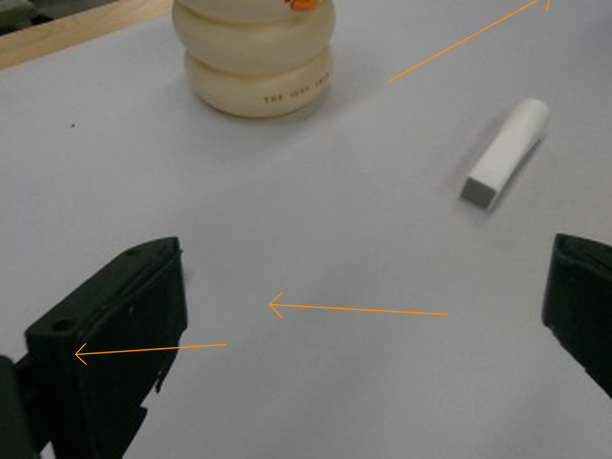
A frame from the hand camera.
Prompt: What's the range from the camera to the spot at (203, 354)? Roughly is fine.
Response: Around 188 millimeters.

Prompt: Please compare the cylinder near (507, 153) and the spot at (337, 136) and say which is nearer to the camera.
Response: The cylinder near (507, 153).

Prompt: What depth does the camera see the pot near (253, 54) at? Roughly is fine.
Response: Around 241 millimeters.

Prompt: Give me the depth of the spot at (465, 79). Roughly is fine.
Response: Around 319 millimeters.

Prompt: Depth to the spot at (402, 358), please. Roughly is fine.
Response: Around 187 millimeters.

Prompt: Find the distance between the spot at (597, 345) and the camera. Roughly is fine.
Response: Around 75 millimeters.

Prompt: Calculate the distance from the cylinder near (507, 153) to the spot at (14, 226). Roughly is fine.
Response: Around 281 millimeters.

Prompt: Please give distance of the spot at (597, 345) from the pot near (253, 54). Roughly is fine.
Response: Around 223 millimeters.

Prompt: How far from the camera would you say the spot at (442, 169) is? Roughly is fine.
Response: Around 259 millimeters.

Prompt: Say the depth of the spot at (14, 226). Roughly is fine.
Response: Around 231 millimeters.

